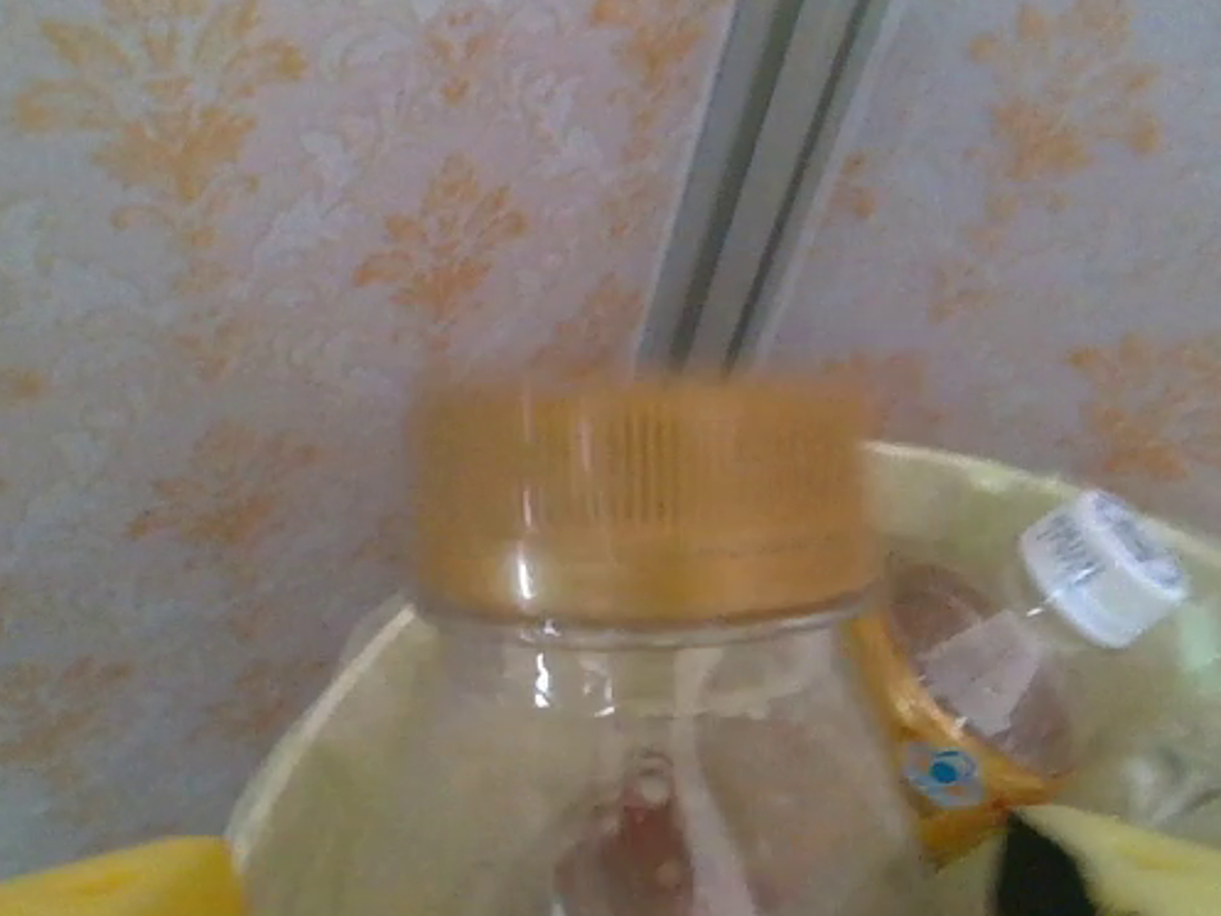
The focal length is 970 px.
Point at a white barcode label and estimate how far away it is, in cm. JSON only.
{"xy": [983, 671], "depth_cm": 20.8}
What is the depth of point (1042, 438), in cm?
30.9
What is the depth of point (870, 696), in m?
0.207
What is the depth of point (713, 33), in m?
0.284
